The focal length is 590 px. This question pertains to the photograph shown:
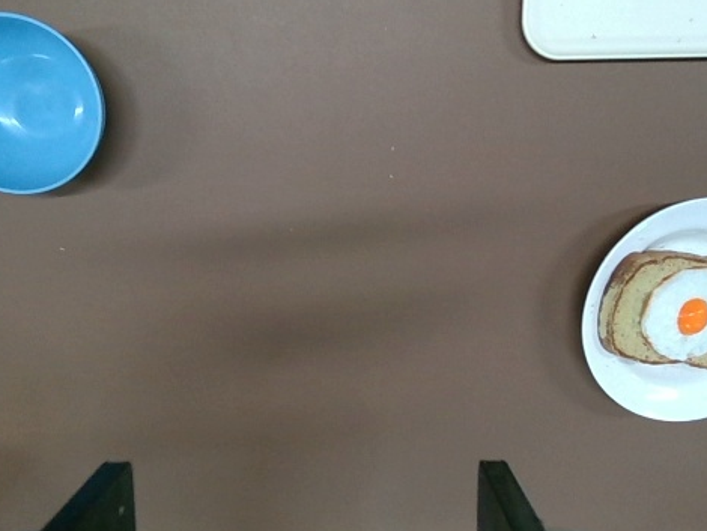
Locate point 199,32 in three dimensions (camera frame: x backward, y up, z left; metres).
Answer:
(-0.480, 0.196, 0.129)

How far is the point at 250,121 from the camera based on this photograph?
1.648ft

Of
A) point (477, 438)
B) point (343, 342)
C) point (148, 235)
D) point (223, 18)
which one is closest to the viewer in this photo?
point (223, 18)

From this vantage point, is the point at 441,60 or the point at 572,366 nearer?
the point at 441,60

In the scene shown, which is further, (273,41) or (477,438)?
(477,438)

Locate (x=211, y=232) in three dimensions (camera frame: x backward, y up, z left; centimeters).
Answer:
(-52.5, 3.0, 12.9)

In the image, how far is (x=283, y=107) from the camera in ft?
1.65

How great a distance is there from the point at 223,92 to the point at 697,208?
1.422 feet

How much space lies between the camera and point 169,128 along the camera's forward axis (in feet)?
1.64

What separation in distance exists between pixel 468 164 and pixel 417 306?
0.14 meters

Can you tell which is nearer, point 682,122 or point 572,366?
point 682,122

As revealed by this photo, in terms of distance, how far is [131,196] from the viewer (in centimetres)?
51.1

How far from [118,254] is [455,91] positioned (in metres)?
0.34

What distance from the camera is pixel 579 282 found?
0.56 meters

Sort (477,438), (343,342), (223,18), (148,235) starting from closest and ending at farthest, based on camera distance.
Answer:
(223,18)
(148,235)
(343,342)
(477,438)

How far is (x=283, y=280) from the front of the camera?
1.777ft

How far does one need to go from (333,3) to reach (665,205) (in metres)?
0.36

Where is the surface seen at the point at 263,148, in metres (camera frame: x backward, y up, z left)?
(-0.509, 0.103, 0.079)

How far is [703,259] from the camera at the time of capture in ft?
1.77

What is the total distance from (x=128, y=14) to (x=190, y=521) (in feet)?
1.60

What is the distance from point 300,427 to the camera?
0.58 m

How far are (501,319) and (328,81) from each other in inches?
10.87

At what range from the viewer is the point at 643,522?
0.64 metres
